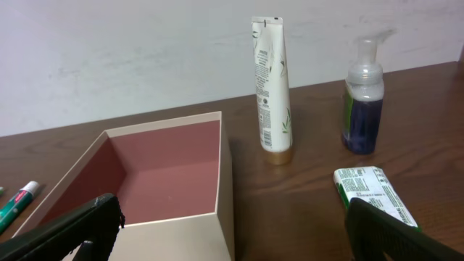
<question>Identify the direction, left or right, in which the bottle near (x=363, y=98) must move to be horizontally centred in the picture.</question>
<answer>left</answer>
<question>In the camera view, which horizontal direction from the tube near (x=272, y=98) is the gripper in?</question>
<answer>left</answer>
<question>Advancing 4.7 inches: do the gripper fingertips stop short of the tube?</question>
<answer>yes</answer>
